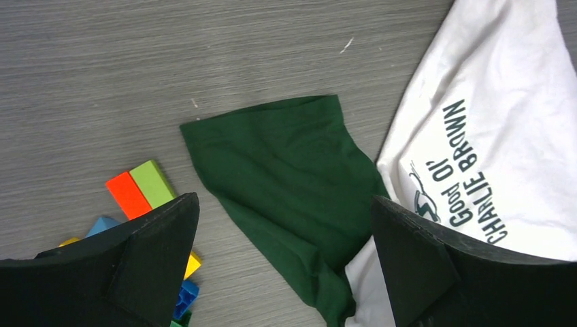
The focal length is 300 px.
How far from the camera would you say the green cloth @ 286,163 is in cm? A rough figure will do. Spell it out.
thirty-three centimetres

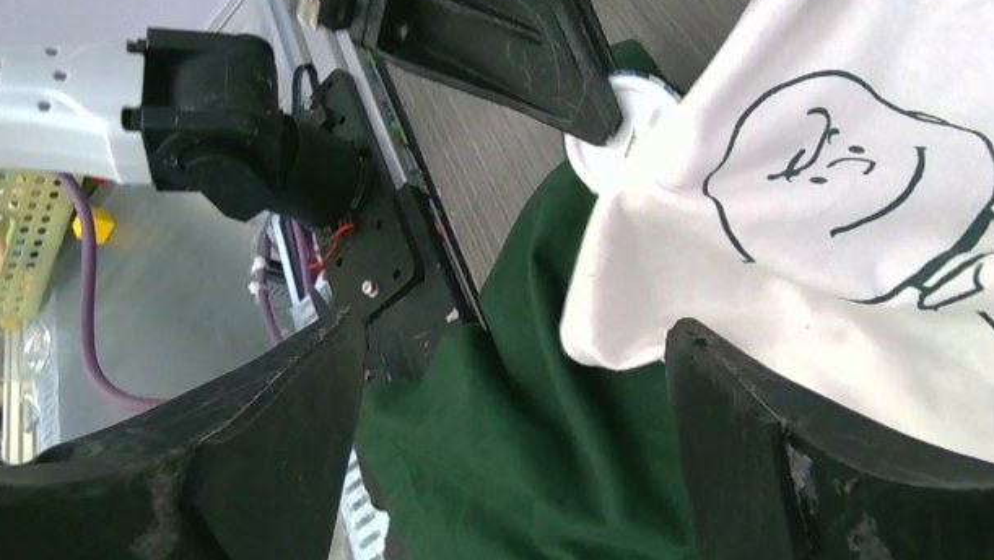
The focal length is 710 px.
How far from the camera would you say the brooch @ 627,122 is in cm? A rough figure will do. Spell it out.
twenty-two centimetres

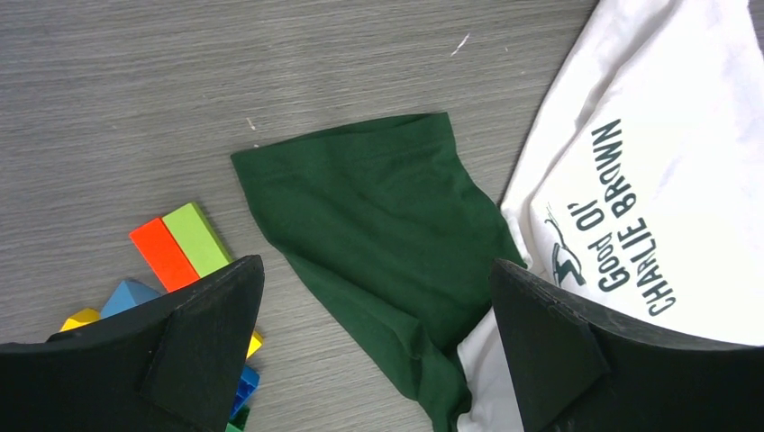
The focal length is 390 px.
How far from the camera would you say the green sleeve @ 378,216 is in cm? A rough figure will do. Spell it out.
thirty-two centimetres

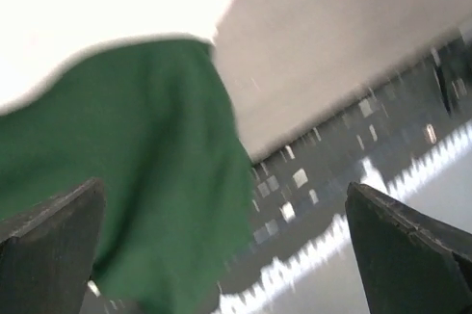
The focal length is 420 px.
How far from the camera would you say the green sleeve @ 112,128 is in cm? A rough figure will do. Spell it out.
twenty-nine centimetres

